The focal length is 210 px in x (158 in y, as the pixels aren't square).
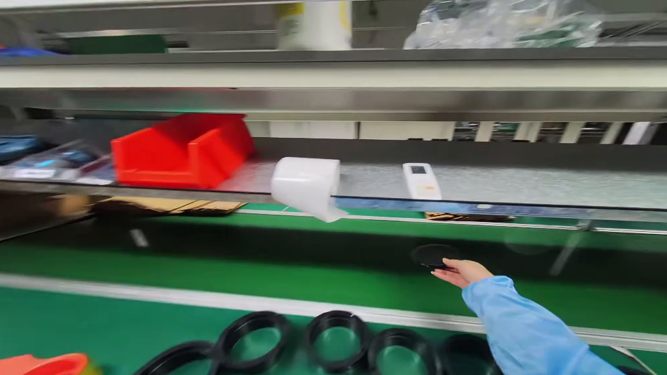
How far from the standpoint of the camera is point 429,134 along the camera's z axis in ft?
7.80

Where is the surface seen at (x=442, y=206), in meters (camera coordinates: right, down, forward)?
(0.186, 0.043, 0.341)

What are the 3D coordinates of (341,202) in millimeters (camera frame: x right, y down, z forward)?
(15, 35, 362)

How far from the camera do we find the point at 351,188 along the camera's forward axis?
1.351 feet

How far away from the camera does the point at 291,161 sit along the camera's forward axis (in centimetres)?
38.0

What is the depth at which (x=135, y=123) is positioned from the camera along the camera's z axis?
74.5 cm

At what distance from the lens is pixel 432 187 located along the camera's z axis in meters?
0.36

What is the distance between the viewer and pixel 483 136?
2239 millimetres

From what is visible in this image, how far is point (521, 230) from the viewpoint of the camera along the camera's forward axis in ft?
2.70

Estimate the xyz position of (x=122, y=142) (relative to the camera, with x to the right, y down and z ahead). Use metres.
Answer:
(-0.387, -0.109, 0.443)

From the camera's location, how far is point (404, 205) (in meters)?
0.35

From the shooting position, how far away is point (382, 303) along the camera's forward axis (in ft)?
1.82

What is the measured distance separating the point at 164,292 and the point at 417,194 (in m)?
0.69
